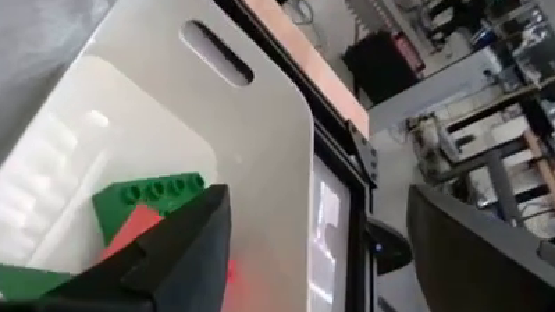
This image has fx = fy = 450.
<question>What's nearer the camera in this picture, the spot at x=477, y=64 or the spot at x=488, y=102?</question>
<answer>The spot at x=477, y=64</answer>
<question>Tell me the distance from the camera to the spot at x=419, y=290. (in centimeters) Roughly is fine. Say it as you would aloud.</question>
<answer>Two hundred sixty-five centimetres</answer>
<question>How far back from the lens is the spot at x=355, y=36, in centimeters? Roughly is fine. Say it as you would aloud.</question>
<answer>Three hundred seventy-nine centimetres</answer>
<question>Say which is nearer to the lens: the spot at x=402, y=256 or the spot at x=145, y=204.</question>
<answer>The spot at x=145, y=204</answer>
<question>What depth does the camera see the spot at x=507, y=188 at, in centimeters? Roughly is fine. Say it as you would aloud.</question>
<answer>Three hundred fourteen centimetres</answer>
